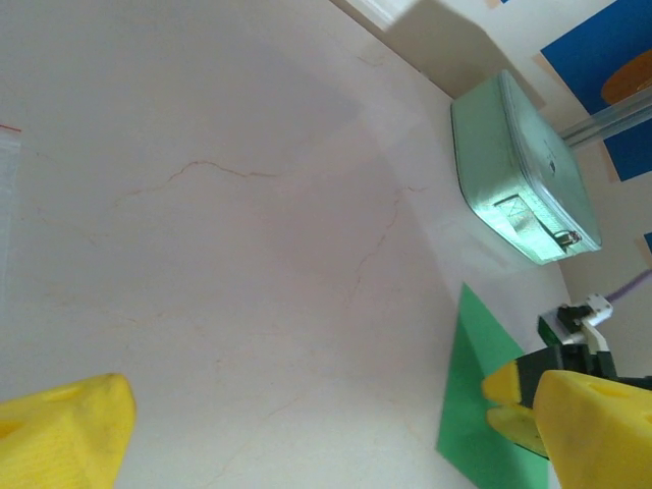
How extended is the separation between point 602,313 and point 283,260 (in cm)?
29.7

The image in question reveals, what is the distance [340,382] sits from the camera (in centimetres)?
28.3

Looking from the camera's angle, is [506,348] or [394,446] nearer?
[394,446]

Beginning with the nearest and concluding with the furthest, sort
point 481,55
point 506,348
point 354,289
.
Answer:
point 354,289 < point 506,348 < point 481,55

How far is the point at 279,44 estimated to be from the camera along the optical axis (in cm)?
37.7

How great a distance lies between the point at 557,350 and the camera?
316mm

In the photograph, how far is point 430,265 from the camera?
42.0cm

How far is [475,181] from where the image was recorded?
529 mm

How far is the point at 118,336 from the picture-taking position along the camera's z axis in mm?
197

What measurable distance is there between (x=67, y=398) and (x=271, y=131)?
0.276 metres

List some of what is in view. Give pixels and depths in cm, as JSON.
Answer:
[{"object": "sheet", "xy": [474, 406], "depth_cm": 38.4}]

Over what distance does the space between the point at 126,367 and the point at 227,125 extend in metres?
0.181

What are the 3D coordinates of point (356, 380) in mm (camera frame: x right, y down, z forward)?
(22, 100, 293)

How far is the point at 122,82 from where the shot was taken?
0.817 feet

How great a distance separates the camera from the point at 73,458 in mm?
74

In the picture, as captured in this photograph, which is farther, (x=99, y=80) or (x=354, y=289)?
(x=354, y=289)

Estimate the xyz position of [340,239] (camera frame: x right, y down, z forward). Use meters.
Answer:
(0.012, -0.003, 0.337)

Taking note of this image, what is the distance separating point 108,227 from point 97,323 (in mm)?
51
